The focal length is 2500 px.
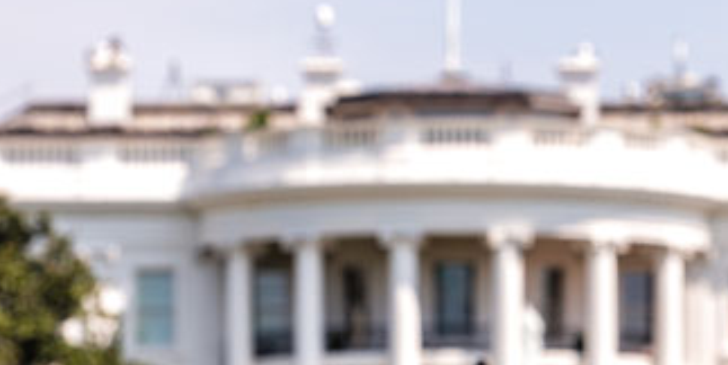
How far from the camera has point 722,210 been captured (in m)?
51.8

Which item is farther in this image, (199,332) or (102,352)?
(199,332)

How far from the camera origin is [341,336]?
166 ft

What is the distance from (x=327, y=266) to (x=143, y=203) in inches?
163

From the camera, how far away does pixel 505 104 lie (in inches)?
2056

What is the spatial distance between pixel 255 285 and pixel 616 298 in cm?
772

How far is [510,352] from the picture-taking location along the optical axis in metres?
47.0

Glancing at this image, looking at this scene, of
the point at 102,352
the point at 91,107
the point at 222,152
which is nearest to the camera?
the point at 102,352

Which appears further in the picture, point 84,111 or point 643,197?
point 84,111

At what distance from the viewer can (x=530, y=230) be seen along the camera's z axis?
47480 mm

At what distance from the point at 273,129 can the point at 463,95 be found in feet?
17.6

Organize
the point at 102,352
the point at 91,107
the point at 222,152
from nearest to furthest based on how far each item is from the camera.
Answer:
the point at 102,352, the point at 222,152, the point at 91,107

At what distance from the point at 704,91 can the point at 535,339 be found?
21812 millimetres

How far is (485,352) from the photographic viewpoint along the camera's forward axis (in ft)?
161

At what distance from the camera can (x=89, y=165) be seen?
5303cm

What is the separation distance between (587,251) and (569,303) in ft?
8.24

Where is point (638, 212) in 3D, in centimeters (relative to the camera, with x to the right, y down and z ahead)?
(538, 59, 4880)

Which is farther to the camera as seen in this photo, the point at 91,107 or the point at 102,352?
the point at 91,107

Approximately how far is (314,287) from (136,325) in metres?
6.12

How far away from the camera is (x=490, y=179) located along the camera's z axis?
4700 centimetres

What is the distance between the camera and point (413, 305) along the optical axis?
47.5 meters

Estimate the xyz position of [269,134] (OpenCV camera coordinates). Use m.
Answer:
(-1.82, -0.93, 48.63)

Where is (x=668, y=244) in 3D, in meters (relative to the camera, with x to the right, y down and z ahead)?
(6.04, 1.23, 49.49)
